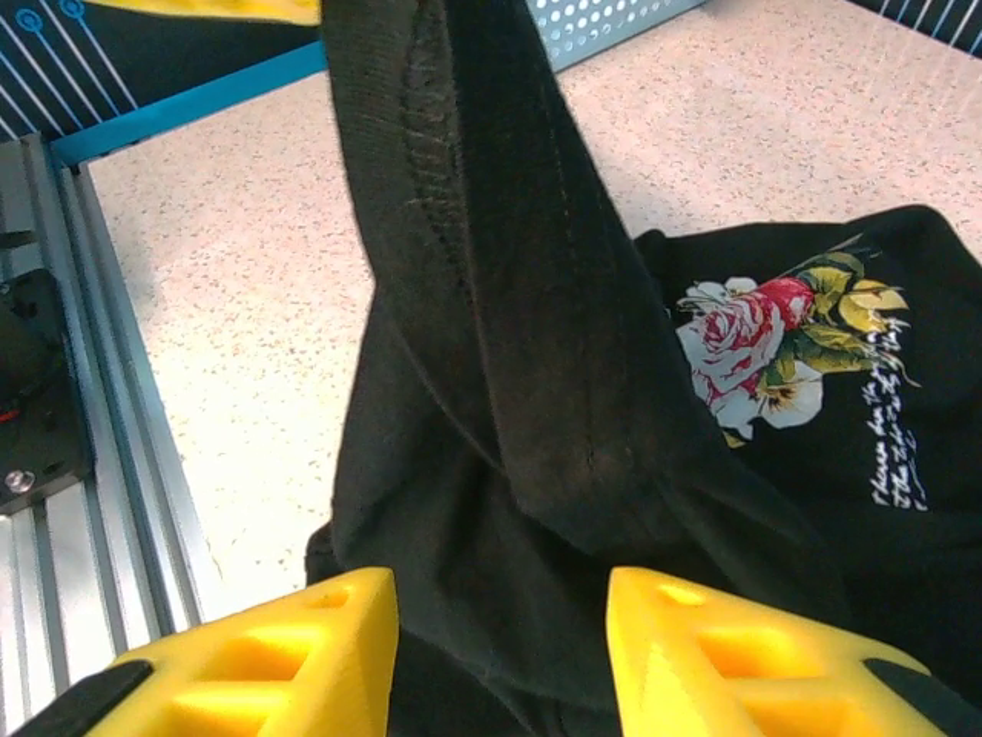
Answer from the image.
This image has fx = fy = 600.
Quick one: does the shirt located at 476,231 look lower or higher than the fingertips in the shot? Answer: higher
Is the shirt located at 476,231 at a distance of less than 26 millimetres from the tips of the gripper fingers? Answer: no
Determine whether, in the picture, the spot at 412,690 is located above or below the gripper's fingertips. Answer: below
